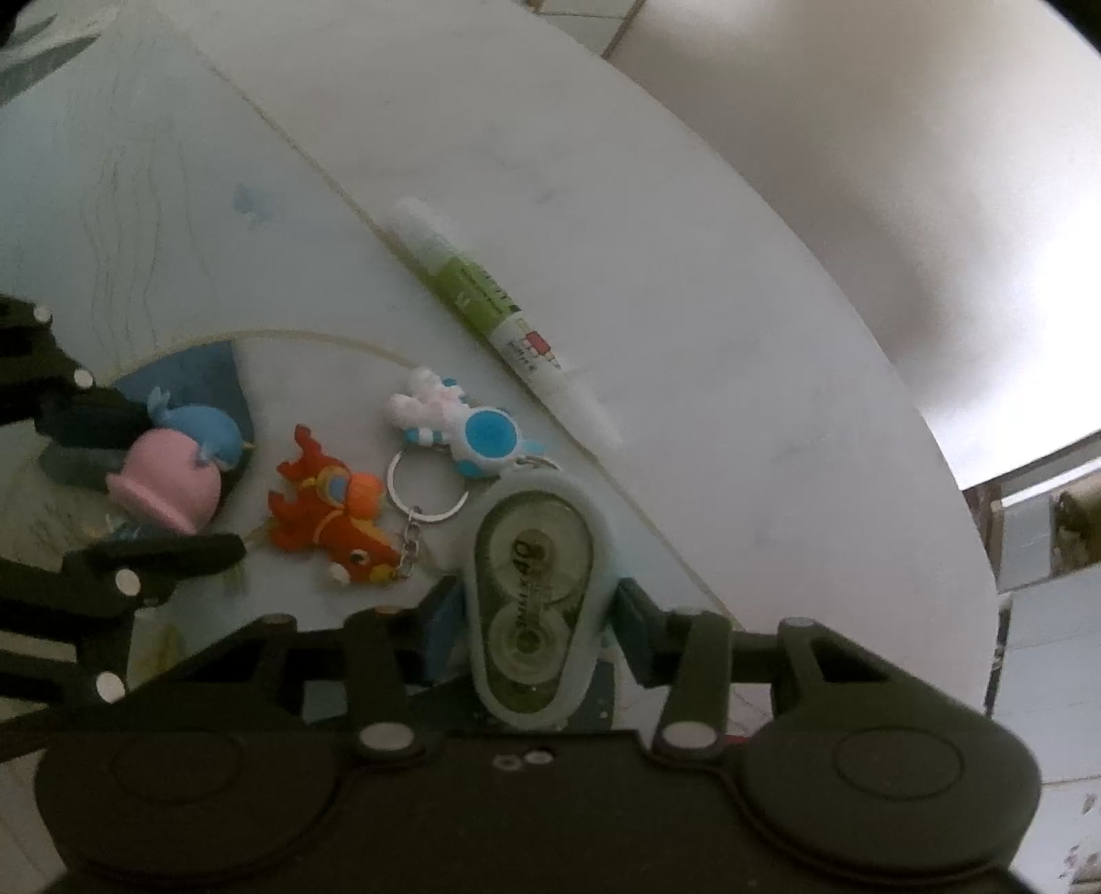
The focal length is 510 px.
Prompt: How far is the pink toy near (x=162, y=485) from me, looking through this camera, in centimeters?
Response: About 11.5 centimeters.

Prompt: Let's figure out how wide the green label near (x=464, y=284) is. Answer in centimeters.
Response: About 1.9 centimeters.

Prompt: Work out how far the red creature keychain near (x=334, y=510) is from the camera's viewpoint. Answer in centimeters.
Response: About 15.2 centimeters.

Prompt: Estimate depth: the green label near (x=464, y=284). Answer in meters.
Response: About 0.200 meters.

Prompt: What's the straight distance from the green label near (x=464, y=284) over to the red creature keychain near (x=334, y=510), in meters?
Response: About 0.107 meters.

